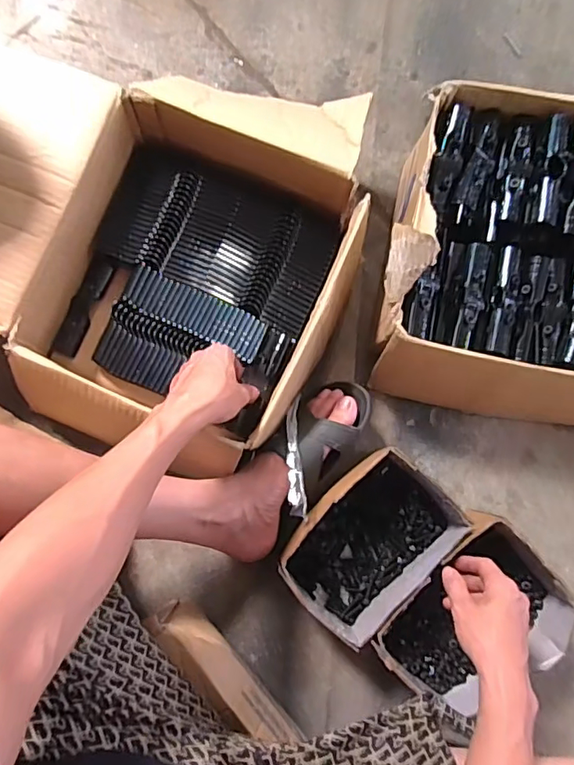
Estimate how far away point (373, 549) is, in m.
0.607
